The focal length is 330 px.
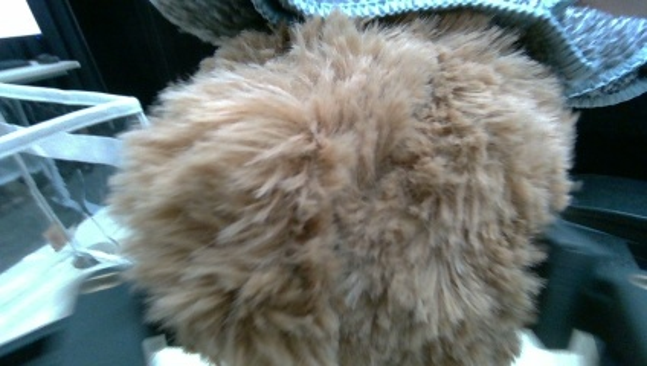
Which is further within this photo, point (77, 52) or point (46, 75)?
point (77, 52)

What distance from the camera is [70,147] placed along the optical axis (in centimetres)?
30.1

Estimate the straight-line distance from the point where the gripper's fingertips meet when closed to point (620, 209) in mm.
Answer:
342

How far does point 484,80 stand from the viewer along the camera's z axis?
70 mm

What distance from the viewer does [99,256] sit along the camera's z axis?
0.390 metres

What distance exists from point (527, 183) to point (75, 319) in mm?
90

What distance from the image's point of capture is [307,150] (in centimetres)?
6.2

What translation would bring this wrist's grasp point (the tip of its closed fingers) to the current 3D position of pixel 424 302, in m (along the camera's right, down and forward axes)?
(0.011, 0.017, -0.045)

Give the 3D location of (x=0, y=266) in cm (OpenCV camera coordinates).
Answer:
(-37.0, 9.5, 37.7)

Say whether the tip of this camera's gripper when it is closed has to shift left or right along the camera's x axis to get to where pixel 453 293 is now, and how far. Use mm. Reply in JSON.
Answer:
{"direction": "right", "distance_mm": 18}

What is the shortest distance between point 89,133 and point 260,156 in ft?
0.997

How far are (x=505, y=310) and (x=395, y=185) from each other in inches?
1.48

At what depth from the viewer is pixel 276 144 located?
0.061m

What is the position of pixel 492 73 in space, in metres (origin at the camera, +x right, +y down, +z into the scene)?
(0.036, -0.023, 0.071)

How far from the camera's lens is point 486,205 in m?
0.068

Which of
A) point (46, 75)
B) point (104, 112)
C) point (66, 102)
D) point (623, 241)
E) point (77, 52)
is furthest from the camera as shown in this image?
point (77, 52)

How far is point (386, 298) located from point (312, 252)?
1.9 centimetres

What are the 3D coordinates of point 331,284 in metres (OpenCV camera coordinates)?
(0.002, 0.020, 0.065)

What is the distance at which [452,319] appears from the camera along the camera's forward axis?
0.229 feet

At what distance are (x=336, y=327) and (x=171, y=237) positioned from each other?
37mm

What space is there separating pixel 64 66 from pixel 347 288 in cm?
178.4

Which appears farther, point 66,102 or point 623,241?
point 623,241

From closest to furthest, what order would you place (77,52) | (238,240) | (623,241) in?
(238,240), (623,241), (77,52)

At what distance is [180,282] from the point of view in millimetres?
63

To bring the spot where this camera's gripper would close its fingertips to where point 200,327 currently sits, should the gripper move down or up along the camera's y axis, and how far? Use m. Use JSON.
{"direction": "down", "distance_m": 0.020}

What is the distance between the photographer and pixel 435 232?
0.068 metres
